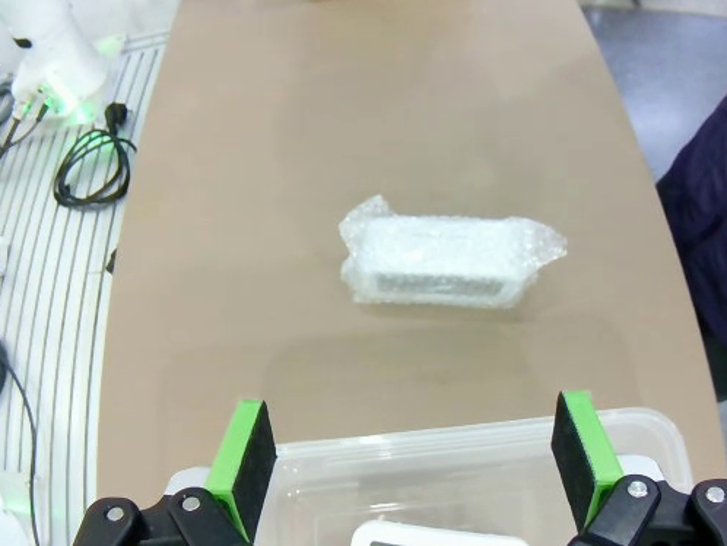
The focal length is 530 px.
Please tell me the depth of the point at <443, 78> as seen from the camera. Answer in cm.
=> Maybe 60.6 centimeters.
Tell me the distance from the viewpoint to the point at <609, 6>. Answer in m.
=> Maybe 1.915 meters.
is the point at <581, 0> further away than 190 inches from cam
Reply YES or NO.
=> NO
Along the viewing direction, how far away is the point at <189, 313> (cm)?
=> That's 51.4 centimeters.
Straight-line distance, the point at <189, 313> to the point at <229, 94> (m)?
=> roughly 0.291 meters
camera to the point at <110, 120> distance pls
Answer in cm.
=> 79.1 centimeters.
